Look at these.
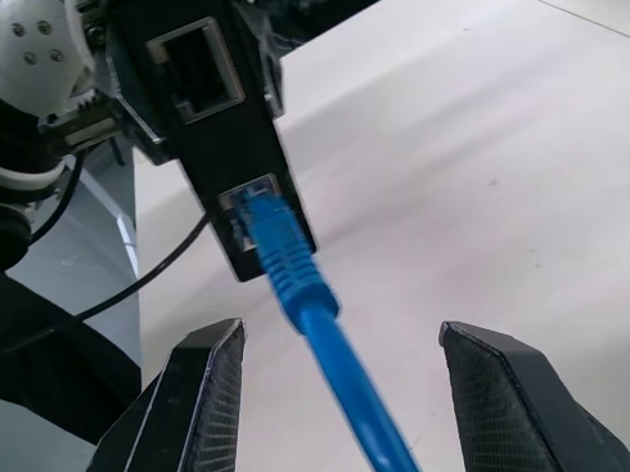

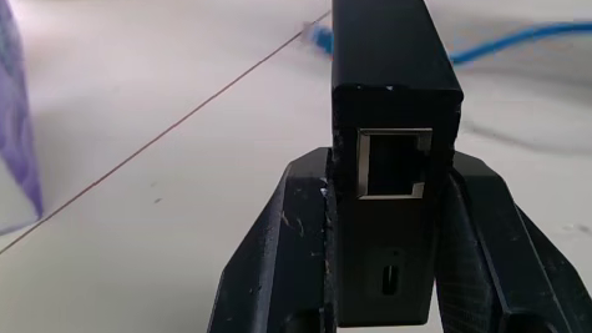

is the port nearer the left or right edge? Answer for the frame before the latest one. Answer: left
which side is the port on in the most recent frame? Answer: right
